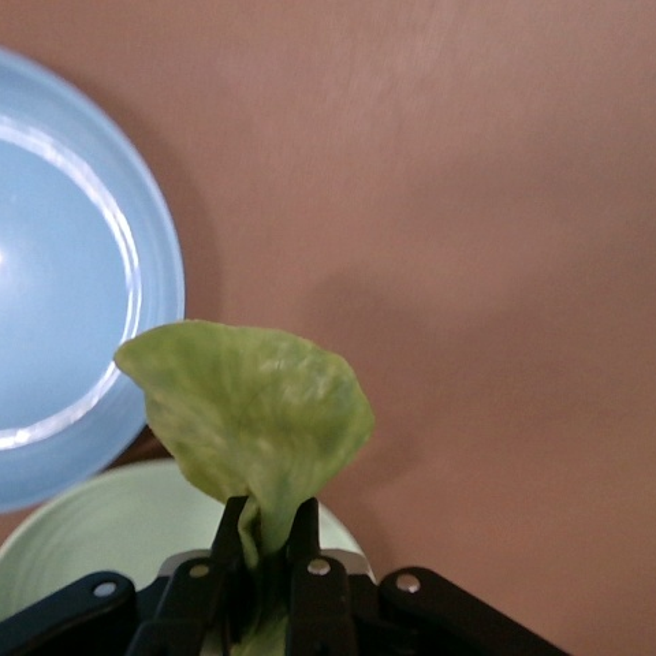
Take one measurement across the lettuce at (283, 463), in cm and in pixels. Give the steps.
Real span ≈ 4.9 cm
Opposite edges: (210, 494), (371, 427)
Apparent span = √((371 − 210)² + (494 − 427)²) = 174 px
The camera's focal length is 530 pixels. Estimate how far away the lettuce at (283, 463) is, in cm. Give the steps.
Distance from the camera = focal length × real span / apparent span = 530 × 4.9 / 174 = 14.9 cm
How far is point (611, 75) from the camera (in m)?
0.246
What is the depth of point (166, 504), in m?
0.253
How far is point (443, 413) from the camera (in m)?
0.268
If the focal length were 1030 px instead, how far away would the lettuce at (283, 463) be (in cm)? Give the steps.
Distance from the camera = focal length × real span / apparent span = 1030 × 4.9 / 174 = 29.0 cm
